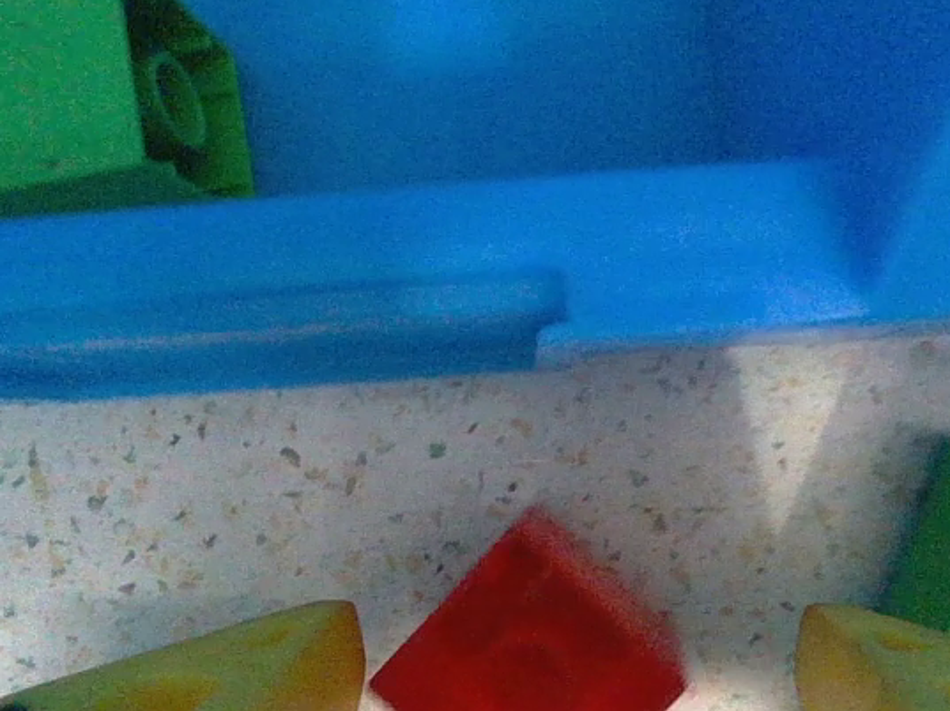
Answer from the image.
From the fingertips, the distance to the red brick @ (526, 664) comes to 0.8 cm.
